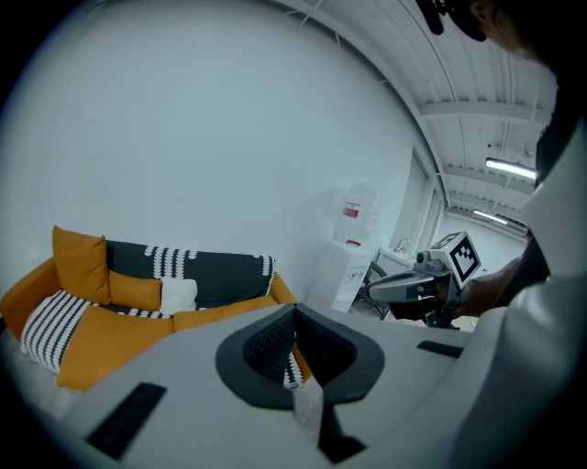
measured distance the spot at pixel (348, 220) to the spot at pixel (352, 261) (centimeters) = 30.8
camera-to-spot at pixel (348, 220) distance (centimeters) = 99.4
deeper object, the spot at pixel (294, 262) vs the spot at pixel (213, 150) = spot at pixel (294, 262)
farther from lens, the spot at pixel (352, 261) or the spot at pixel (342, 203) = spot at pixel (342, 203)
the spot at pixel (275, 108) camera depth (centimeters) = 68.4
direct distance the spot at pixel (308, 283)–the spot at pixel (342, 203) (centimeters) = 77.8
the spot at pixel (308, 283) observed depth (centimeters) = 123.8
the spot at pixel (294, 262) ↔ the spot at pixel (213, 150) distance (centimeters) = 94.6
